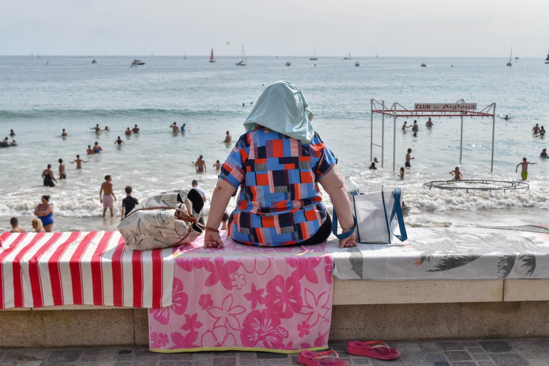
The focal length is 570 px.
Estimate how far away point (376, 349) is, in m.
3.11
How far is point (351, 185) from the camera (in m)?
3.63
